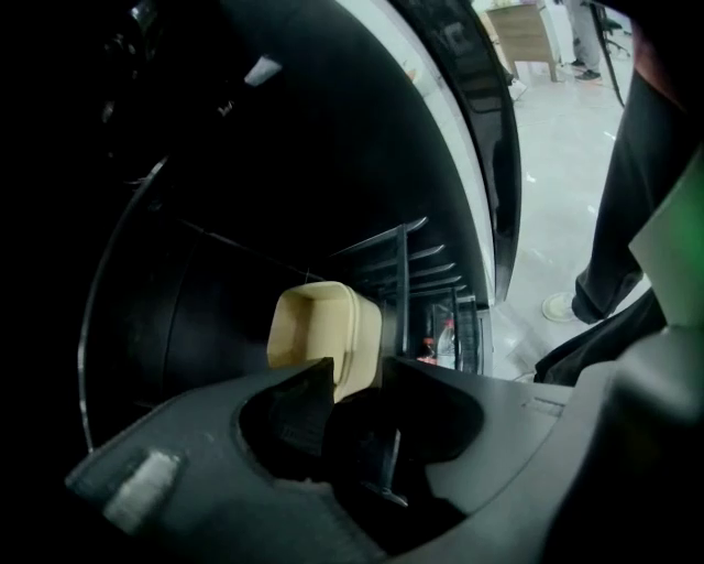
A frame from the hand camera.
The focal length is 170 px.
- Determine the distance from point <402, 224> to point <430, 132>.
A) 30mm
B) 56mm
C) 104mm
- C
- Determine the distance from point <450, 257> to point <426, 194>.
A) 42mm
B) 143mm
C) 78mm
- B
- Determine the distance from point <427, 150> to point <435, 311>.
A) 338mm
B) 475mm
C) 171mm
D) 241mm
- B
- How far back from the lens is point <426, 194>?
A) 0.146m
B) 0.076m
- A
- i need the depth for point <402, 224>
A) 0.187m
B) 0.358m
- A
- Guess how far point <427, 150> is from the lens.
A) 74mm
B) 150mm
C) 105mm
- C
